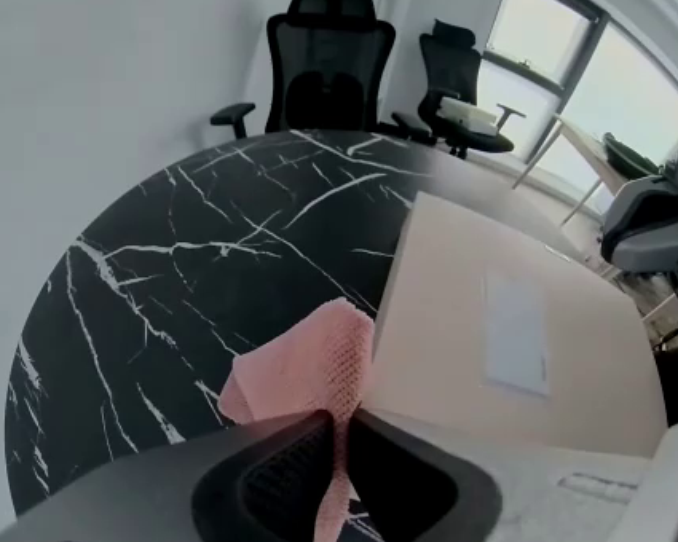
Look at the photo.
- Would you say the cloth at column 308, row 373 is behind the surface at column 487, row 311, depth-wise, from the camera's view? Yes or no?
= No.
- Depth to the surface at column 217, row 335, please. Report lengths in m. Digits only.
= 0.182
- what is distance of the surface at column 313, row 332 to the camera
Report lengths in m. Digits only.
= 0.108
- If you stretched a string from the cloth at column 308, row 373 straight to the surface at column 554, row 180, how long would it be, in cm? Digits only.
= 314.2
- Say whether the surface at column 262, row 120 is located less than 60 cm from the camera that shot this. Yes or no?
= No.
